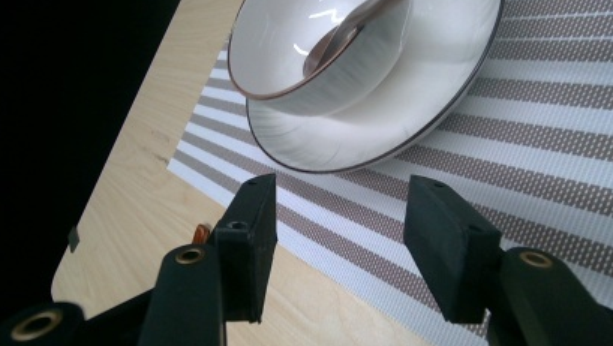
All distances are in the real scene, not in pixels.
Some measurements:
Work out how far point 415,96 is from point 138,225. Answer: ~0.338 m.
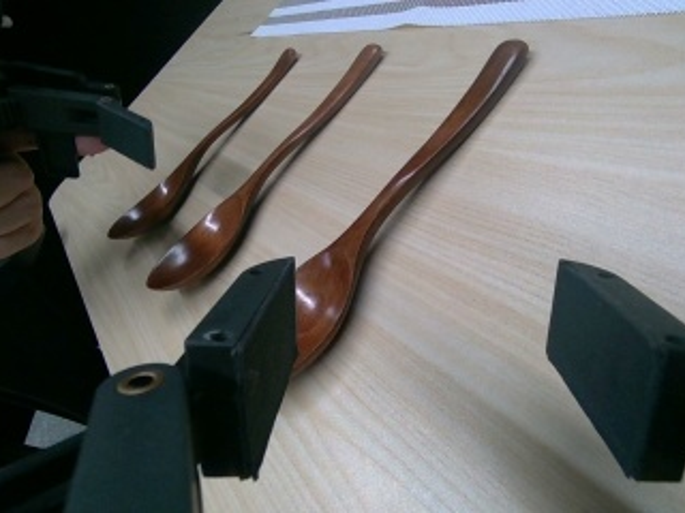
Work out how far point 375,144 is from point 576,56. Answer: ~0.094 m.
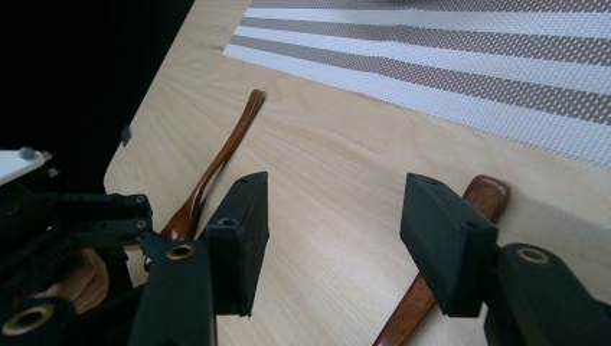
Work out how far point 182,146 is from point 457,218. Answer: ~0.331 m.
